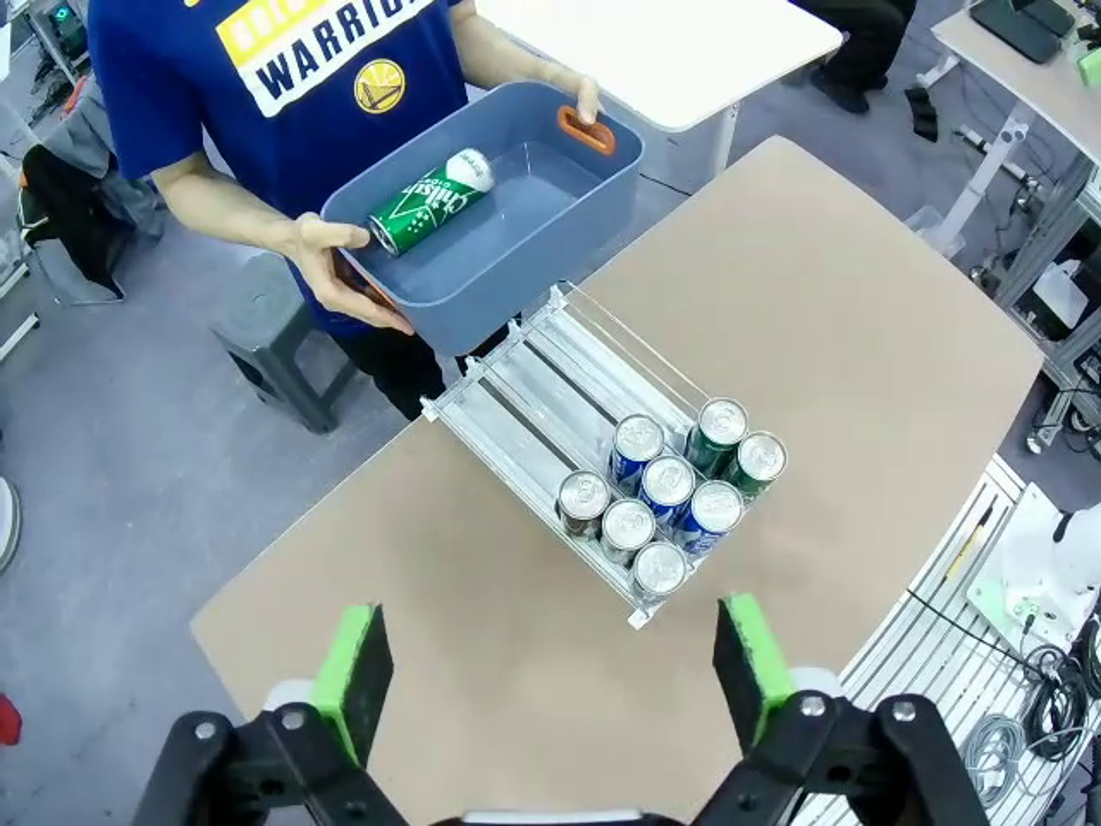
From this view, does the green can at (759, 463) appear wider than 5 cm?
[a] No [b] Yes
[b] Yes
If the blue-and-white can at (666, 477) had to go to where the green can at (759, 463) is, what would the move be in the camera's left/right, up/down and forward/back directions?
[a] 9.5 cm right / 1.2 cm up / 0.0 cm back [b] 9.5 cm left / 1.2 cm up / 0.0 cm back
[a] 9.5 cm right / 1.2 cm up / 0.0 cm back
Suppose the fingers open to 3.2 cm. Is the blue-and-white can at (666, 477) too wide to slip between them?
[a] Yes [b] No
[a] Yes
